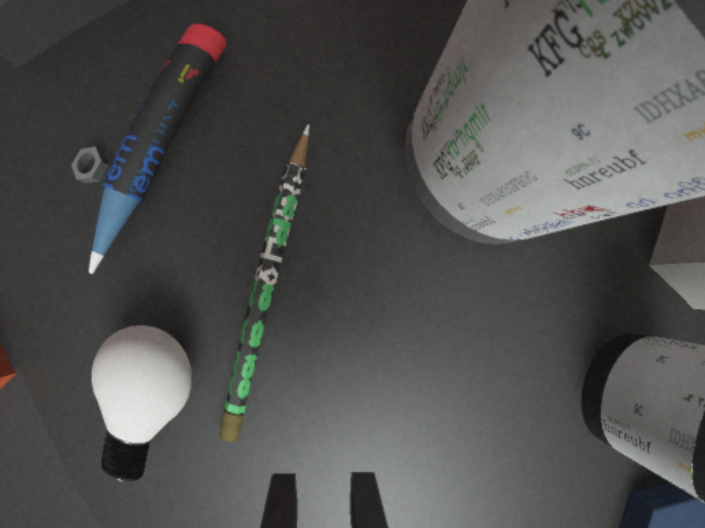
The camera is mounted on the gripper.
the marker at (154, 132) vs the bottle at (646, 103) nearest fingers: bottle
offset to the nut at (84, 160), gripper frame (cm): 9.6 to the left / 7.7 up / 8.6 forward
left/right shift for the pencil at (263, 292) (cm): 1.9 to the left
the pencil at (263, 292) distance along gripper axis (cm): 6.0
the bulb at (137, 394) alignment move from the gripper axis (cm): 5.5 to the left / 0.9 up
